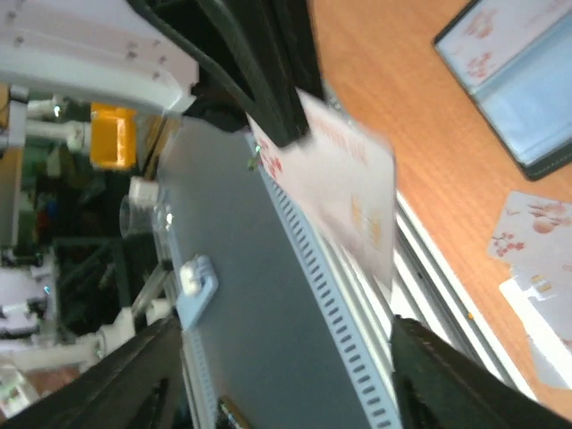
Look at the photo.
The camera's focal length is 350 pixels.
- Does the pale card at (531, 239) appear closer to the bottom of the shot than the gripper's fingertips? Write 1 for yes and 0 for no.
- 0.
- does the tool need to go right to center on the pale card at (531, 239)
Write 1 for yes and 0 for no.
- 1
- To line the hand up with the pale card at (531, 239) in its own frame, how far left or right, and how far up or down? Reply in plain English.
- Aligning the claw with the pale card at (531, 239) in gripper coordinates takes 181 mm to the right and 58 mm down.
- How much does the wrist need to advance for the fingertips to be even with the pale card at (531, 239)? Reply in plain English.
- The pale card at (531, 239) lies ahead of the gripper tips, along the gripper axis, by 153 mm.
